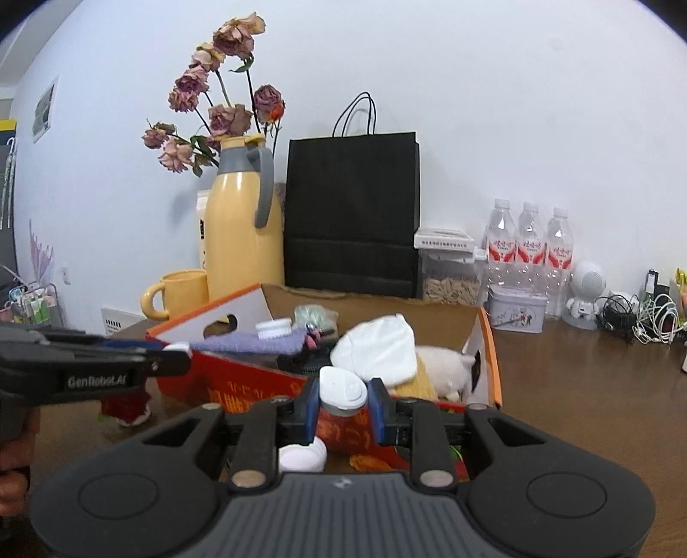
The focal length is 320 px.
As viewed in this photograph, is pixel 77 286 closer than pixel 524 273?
No

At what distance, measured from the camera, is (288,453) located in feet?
0.712

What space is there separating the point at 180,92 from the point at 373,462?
0.719 m

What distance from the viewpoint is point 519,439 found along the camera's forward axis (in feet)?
0.232

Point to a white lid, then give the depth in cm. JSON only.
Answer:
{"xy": [344, 386], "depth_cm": 14.3}

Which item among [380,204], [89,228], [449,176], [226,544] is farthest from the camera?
[89,228]

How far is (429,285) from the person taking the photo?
531mm

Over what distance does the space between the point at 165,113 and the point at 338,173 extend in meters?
0.665

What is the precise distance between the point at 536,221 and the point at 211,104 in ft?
2.707

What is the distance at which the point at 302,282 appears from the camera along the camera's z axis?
24.35 inches

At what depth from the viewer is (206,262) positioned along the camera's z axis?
51.3cm

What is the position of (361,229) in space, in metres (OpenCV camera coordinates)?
(0.030, -0.141, 0.557)

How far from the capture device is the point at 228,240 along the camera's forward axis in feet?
1.553

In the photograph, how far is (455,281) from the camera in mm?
514

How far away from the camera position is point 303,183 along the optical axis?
0.570 m

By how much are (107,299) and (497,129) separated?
1408 millimetres

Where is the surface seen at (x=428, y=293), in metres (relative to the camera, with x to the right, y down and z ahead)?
(0.145, -0.027, 0.538)

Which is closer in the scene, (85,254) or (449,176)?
(449,176)
